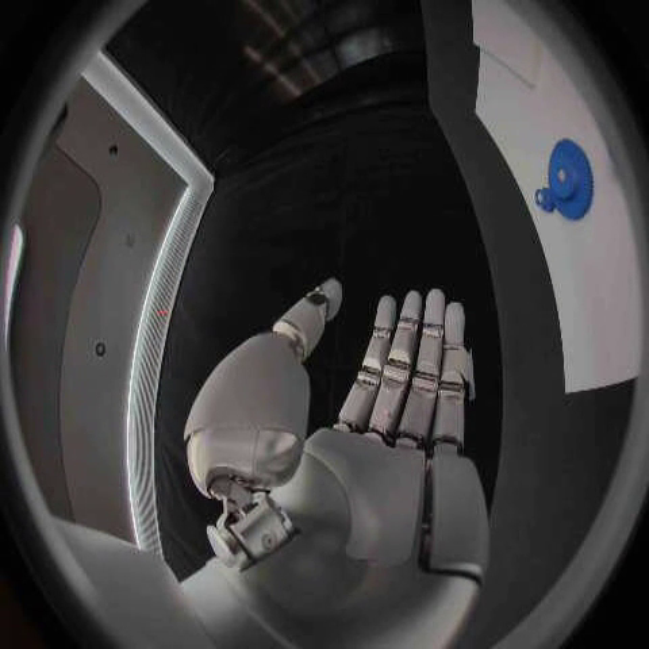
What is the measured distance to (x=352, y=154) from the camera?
80.1 centimetres

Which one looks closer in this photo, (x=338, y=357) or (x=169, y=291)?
(x=338, y=357)

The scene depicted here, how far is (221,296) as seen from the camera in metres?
0.915

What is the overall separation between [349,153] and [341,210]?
336 millimetres

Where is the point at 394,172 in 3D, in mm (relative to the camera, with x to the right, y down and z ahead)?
(301, -551, 691)

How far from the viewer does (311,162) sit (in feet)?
2.931

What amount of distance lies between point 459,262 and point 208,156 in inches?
77.96

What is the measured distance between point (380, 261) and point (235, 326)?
0.687m

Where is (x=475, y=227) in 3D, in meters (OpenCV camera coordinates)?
(0.541, -0.284, 0.509)

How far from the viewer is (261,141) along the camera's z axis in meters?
1.150

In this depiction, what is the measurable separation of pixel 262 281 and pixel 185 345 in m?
0.677

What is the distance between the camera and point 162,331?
3.525 ft

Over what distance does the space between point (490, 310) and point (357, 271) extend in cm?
47.1

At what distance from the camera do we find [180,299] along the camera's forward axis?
1.109 meters

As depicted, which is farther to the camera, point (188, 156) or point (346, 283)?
point (188, 156)

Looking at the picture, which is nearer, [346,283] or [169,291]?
[346,283]

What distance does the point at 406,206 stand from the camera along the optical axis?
0.638 meters

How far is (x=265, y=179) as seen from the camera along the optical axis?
1.017 metres

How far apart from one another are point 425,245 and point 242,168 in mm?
1432

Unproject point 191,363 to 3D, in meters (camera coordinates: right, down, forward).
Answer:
(-0.810, 0.182, 0.911)

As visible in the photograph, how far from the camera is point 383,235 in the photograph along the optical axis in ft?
2.130
